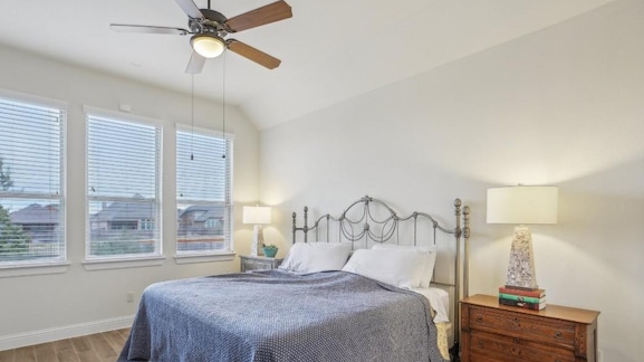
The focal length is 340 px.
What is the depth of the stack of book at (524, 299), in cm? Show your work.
Endpoints: (498, 296), (546, 300)
Physical size: about 33.1 cm
Size in the image = sqrt((546 - 498)^2 + (300 - 296)^2) = 48 px
Depth = focal length * physical size / size in the image = 340 * 33.1 / 48 = 234.5 cm
